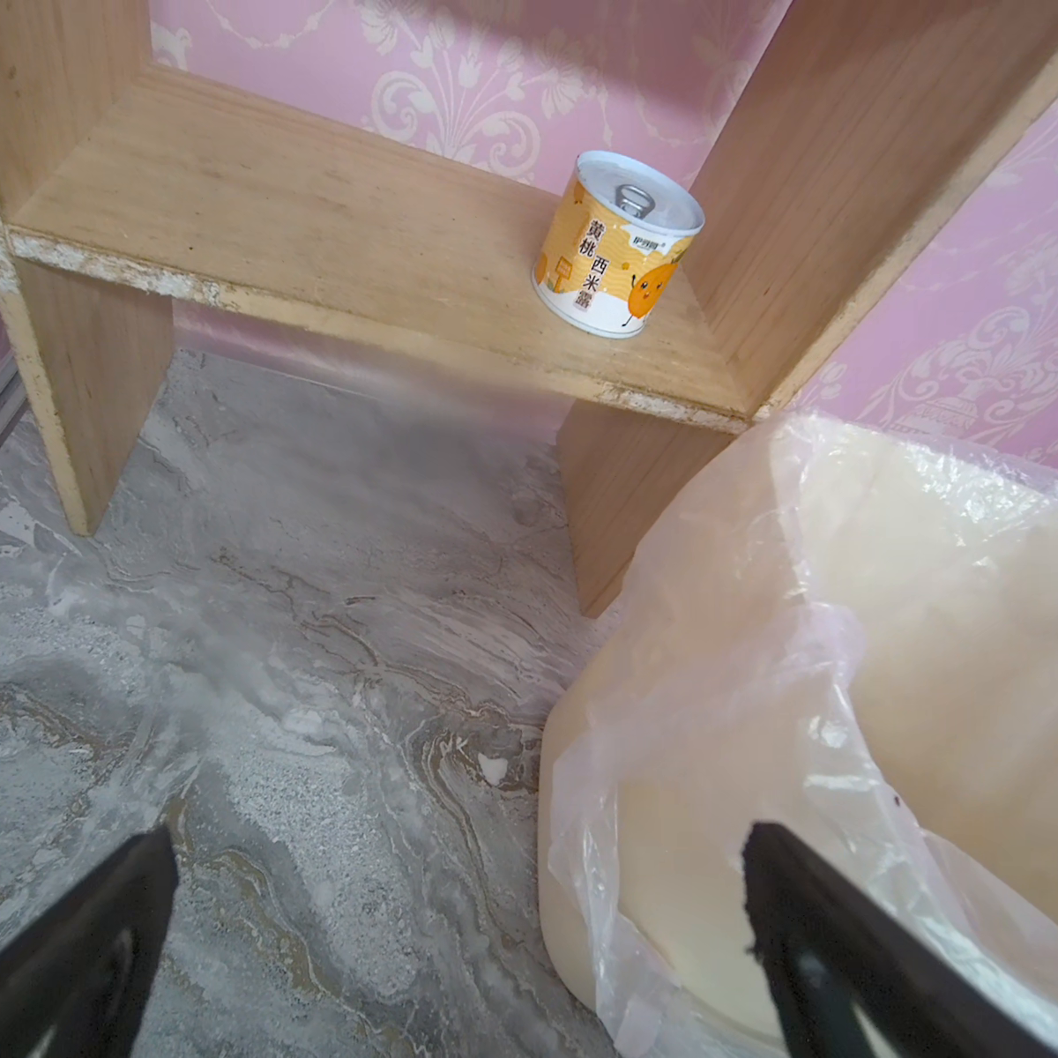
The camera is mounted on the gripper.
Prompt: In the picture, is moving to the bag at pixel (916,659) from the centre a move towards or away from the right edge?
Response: towards

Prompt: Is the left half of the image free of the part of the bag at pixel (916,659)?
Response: yes

